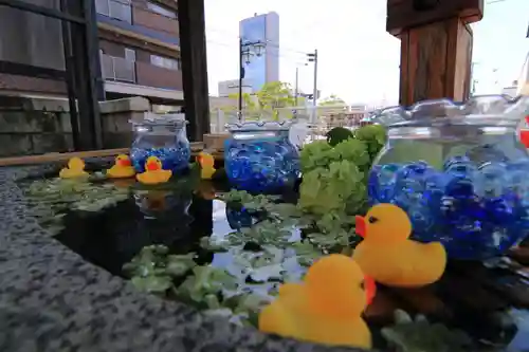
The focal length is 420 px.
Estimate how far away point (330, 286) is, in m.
0.259
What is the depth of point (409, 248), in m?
0.322
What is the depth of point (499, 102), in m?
0.421
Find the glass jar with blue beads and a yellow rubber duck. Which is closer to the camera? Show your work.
Glass jar with blue beads: at (261, 156), depth ~ 63.6 cm
Yellow rubber duck: at (322, 306), depth ~ 26.1 cm
Compare the depths: 26.1 < 63.6
Answer: yellow rubber duck
